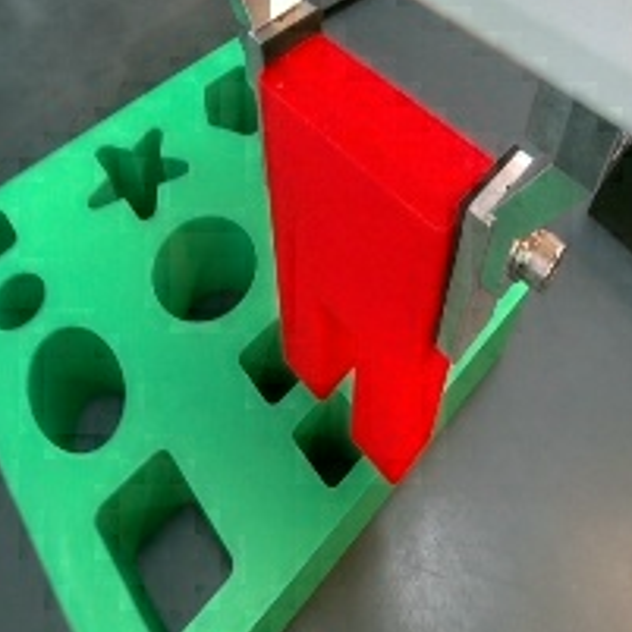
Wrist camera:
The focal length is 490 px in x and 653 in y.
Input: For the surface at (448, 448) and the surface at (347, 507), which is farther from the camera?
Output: The surface at (448, 448).
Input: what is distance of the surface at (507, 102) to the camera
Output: About 39.1 cm.
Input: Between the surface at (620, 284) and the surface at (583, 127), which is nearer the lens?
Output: The surface at (583, 127).
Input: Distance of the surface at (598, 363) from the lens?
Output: About 28.4 cm.
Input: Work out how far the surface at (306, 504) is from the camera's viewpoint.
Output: About 20.0 cm.
